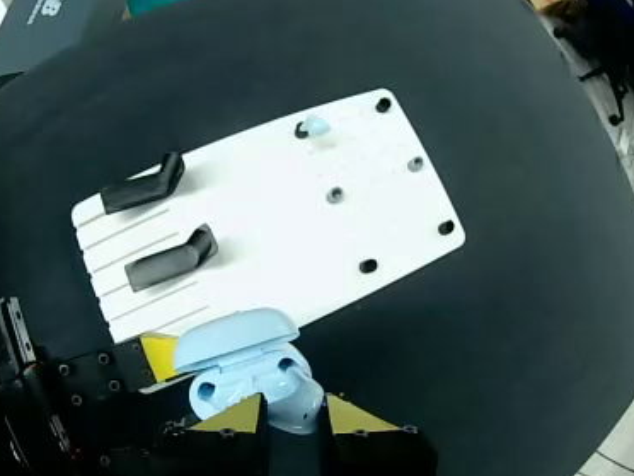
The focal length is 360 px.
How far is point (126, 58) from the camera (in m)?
0.279
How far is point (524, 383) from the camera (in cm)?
29.7
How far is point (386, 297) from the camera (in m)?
0.283
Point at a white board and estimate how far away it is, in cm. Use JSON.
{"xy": [293, 246], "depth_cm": 27.0}
